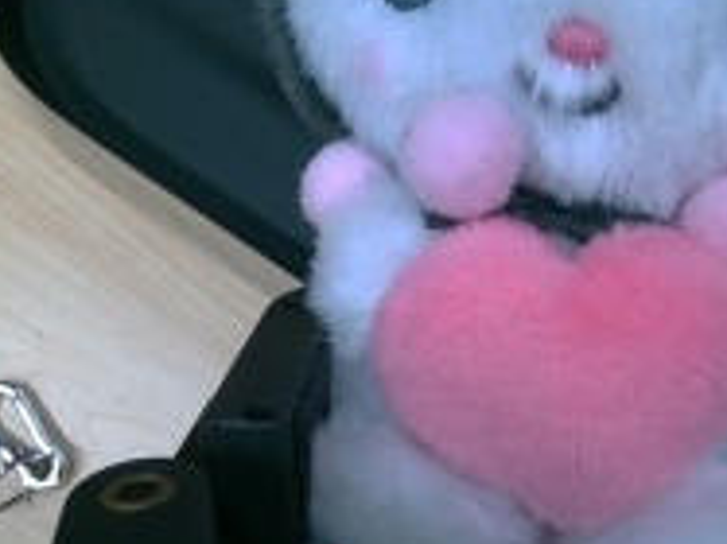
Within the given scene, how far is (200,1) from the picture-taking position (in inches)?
13.71

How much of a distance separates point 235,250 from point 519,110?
0.280 m

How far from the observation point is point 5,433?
340mm

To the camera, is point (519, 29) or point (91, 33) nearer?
point (519, 29)

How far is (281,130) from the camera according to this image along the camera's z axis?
0.335 m

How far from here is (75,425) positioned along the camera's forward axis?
1.104ft

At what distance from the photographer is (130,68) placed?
13.81 inches

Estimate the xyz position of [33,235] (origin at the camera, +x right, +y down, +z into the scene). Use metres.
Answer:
(-0.129, -0.014, 0.351)

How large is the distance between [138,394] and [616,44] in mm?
301

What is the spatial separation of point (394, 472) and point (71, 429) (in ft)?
0.955

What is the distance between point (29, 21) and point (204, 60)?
0.249ft

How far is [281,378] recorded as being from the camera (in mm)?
80

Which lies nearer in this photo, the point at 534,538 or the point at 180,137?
the point at 534,538

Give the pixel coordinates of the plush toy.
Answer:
(592, 242)

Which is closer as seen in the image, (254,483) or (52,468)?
(254,483)

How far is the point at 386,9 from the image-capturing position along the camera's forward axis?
0.062 metres

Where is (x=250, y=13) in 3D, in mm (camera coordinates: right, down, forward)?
(-43, -101, 343)

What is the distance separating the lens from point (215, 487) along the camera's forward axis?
0.074 metres
